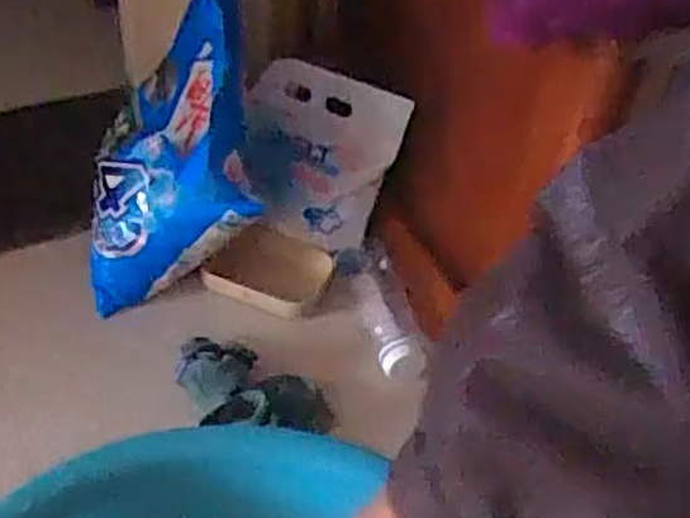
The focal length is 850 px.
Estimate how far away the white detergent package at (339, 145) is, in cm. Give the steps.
Edge pixels: (342, 74), (282, 230)
True size ~ 17.0 cm
Size in the image = sqrt((342 - 282)**2 + (230 - 74)**2) = 167 px
Depth = focal length * true size / size in the image = 850 * 17.0 / 167 = 86.5 cm
